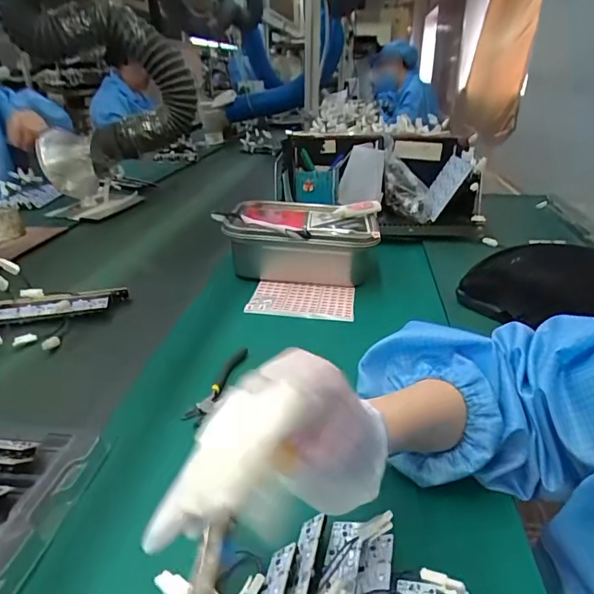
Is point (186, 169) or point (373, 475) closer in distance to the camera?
point (373, 475)

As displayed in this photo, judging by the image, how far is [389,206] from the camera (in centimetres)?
91.2

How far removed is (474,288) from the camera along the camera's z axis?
63.7cm

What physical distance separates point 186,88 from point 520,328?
2.786ft

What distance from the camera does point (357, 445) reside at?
239 mm

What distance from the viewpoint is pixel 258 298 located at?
669 millimetres

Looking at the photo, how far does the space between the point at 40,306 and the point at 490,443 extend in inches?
22.51

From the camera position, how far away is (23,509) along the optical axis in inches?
12.64

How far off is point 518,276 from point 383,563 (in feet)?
1.483

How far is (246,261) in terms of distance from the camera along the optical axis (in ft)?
2.316

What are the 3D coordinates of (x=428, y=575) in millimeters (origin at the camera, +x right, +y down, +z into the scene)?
(84, 179, 286)

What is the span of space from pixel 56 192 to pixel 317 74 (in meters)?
0.937

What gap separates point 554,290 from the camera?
57.9 centimetres

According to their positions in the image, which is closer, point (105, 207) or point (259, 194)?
point (105, 207)

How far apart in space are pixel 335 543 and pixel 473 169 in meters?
0.726

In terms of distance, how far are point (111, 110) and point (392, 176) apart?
179.7cm

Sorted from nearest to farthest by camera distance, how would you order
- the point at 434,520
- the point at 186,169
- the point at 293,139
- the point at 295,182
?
the point at 434,520 → the point at 295,182 → the point at 293,139 → the point at 186,169

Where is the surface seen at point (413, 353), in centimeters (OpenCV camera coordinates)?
(10.8, 5.3, 41.7)

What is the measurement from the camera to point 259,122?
2366mm

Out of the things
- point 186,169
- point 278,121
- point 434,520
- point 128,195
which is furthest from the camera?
point 278,121

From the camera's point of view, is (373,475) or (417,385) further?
(417,385)

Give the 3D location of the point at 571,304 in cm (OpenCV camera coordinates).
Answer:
(34.7, 0.9, 56.3)

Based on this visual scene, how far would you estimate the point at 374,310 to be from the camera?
2.662ft
